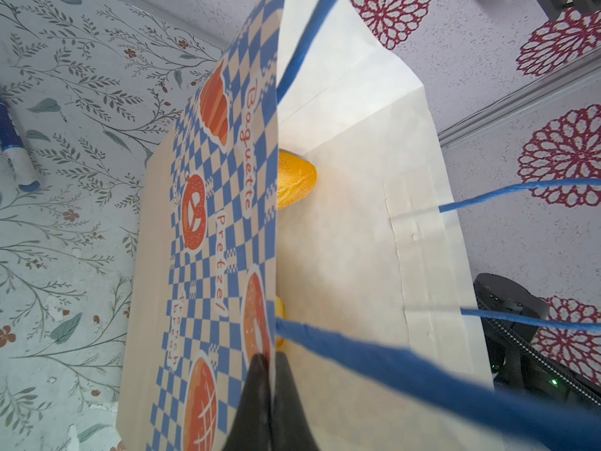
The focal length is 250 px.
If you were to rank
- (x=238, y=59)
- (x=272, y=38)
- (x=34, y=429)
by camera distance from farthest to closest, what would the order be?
1. (x=34, y=429)
2. (x=238, y=59)
3. (x=272, y=38)

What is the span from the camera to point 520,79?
0.66 metres

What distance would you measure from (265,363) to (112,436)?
0.30m

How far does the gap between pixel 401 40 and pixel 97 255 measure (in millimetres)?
648

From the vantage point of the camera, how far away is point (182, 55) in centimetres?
40.3

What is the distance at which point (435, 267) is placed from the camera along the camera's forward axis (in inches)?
8.76

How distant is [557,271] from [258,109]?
0.80 meters

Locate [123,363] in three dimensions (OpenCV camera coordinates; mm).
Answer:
(-196, 143, 258)

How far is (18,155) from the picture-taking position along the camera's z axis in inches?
9.34

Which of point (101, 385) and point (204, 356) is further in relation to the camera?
point (101, 385)

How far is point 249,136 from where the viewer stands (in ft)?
0.34

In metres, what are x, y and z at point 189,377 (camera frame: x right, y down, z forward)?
(-0.063, 0.080, 0.136)

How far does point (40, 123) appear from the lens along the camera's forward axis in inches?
10.52

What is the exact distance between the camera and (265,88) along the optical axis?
9.7 centimetres

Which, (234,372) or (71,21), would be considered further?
(71,21)

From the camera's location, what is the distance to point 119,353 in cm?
26.8

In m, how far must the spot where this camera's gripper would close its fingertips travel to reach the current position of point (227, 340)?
0.03

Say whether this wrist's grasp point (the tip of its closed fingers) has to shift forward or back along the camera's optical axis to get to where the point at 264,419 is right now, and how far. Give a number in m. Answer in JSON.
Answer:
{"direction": "back", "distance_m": 0.030}

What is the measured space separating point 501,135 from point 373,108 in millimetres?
690

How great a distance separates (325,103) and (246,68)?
140mm

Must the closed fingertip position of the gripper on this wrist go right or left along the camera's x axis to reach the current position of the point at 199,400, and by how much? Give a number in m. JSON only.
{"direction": "left", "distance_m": 0.040}

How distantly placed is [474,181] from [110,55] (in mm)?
895

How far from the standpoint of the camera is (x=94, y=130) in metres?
0.30

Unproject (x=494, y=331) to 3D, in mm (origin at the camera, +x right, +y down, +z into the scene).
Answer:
(228, 118, 331)

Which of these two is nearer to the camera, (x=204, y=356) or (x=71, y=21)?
(x=204, y=356)

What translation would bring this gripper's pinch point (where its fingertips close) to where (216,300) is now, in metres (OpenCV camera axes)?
(-0.030, -0.015, 0.027)

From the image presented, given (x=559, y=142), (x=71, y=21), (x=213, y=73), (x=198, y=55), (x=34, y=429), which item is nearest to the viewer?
(x=213, y=73)
